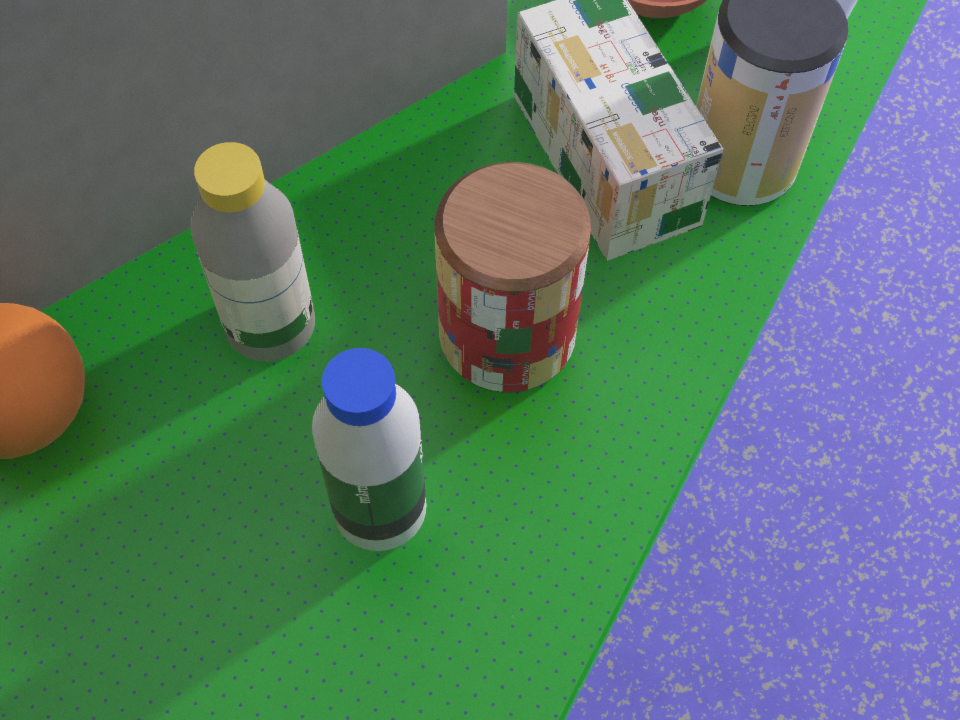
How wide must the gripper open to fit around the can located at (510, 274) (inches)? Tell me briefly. It measures about 3in.
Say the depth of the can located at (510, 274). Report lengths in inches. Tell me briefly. Looks like 23in.
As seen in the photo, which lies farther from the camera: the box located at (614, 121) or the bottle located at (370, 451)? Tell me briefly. The box is more distant.
